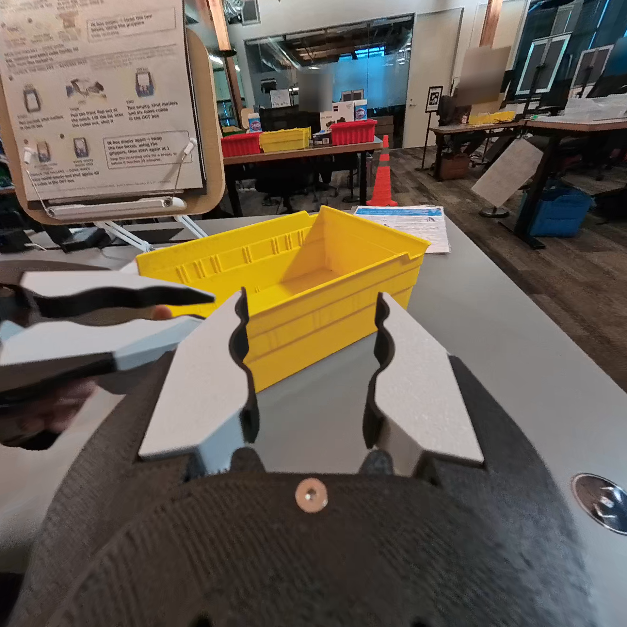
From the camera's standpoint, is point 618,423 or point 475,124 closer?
point 618,423

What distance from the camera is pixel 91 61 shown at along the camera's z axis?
36.2 cm

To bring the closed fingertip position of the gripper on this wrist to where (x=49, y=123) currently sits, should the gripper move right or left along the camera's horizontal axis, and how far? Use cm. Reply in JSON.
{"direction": "left", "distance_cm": 38.4}

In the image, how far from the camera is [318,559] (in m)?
0.04

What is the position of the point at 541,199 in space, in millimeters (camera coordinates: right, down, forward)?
(1784, -889, 2055)

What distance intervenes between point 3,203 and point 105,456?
3.10m

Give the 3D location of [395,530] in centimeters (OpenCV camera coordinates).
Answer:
(1.4, 3.7, 4.5)

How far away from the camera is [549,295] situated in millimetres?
1506

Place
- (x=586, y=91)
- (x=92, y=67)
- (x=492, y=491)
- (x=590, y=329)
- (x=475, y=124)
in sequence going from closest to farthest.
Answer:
(x=492, y=491) → (x=92, y=67) → (x=590, y=329) → (x=586, y=91) → (x=475, y=124)

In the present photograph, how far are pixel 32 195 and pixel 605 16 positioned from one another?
26.129 ft

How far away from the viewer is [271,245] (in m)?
0.40

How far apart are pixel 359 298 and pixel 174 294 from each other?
16.7cm

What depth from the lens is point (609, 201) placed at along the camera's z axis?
2191 millimetres

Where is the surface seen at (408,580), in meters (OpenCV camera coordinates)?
(0.014, 0.041, 0.040)

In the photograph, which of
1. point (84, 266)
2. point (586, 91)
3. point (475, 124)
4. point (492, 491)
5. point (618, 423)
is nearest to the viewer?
point (492, 491)

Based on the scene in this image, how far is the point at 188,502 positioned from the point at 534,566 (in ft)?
0.20

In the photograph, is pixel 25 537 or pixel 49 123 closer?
pixel 25 537

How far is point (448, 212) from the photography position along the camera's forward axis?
272.8 cm

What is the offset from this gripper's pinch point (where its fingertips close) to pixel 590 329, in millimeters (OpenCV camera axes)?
(1331, 91, 1113)

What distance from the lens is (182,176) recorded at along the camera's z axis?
38.0 centimetres

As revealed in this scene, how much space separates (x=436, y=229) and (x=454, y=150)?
432.9 centimetres

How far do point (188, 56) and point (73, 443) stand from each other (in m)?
0.48

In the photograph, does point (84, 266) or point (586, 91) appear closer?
point (84, 266)

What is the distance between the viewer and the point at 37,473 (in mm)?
225

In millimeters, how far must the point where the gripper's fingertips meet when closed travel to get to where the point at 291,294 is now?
259

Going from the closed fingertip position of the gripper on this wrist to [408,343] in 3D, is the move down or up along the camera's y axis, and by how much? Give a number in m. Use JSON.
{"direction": "down", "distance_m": 0.025}

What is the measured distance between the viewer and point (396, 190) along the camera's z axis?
3636 mm
